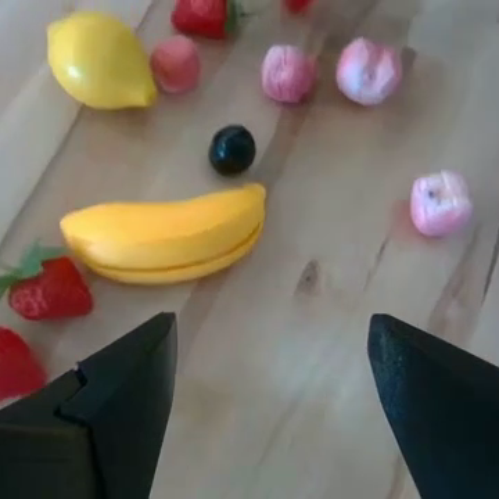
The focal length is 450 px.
[request] Which way must the lemon at (101, 61) move, left or right in the image, to line up with the gripper?
[reply] right
[request] The lemon at (101, 61) doesn't move. Which way, right or left, does the dark berry at (230, 147) need to travel in the image to reach it?
[reply] left
[request] Is the banana at (164, 232) over to the right of my hand?
[reply] no
